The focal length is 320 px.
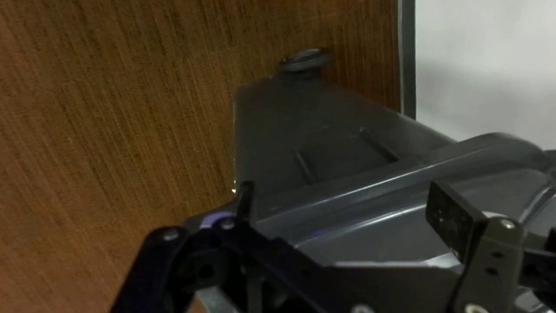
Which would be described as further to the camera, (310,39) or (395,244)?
(310,39)

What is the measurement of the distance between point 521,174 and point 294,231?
0.287 meters

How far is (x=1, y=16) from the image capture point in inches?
43.99

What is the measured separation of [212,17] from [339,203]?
108.0 cm

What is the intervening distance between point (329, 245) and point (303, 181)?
13.2cm

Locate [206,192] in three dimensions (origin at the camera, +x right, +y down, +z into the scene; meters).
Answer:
(-0.354, 0.168, 1.526)

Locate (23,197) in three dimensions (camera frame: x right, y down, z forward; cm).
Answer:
(-113.1, 17.5, 140.4)

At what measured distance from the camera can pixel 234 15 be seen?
1231 mm

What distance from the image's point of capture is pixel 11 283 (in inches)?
62.16

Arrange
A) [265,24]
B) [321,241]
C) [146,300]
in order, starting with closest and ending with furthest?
[146,300], [321,241], [265,24]

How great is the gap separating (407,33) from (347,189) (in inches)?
47.44

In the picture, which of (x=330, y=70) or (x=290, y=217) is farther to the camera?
(x=330, y=70)

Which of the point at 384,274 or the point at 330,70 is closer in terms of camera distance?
the point at 384,274

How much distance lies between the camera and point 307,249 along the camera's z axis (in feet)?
1.168

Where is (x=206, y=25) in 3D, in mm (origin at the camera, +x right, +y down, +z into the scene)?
(-284, -507, 1226)

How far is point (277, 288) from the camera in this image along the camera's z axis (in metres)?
0.086

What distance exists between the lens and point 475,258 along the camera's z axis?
0.090 m

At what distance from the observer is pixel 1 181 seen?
53.71 inches

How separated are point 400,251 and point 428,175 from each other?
0.325ft

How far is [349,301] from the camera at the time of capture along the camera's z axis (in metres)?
0.072

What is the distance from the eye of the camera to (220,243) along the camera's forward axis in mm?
109

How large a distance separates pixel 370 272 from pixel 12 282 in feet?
6.849

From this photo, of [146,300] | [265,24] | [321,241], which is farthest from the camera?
[265,24]
